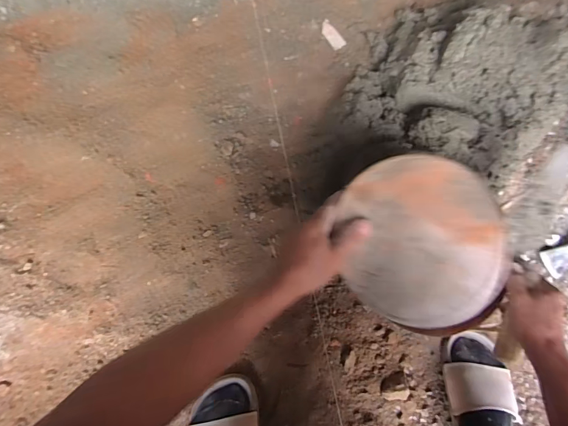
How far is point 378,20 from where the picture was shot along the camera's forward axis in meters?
0.662

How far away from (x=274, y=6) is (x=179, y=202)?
394mm

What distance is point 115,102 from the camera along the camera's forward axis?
0.647 metres

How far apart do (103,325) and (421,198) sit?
55.0 centimetres

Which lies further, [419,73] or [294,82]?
[294,82]

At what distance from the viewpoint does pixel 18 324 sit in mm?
616

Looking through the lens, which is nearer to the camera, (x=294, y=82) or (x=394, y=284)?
(x=394, y=284)

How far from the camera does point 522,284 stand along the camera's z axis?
441 millimetres

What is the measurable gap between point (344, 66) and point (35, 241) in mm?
617

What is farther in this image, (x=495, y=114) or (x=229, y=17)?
(x=229, y=17)

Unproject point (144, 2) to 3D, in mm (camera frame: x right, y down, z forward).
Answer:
(-240, -368, 648)

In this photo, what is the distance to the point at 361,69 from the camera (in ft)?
2.156

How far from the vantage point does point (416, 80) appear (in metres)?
0.587

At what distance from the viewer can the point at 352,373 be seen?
617 mm

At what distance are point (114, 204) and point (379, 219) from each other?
18.16 inches

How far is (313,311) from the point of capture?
0.625 metres

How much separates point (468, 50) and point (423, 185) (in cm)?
32.7

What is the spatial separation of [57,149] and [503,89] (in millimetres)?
746

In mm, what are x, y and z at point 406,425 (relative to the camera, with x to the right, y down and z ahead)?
(214, 370, 603)

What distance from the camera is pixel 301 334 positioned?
24.62 inches

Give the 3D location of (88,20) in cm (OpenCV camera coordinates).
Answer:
(-33.3, -33.2, 65.0)
